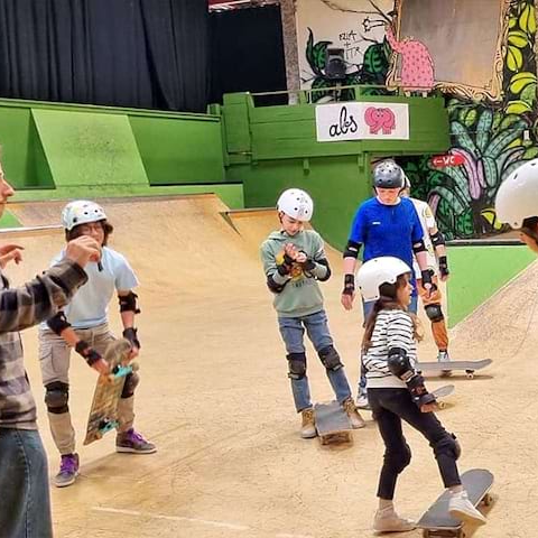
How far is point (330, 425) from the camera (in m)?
4.363
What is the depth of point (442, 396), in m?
5.002
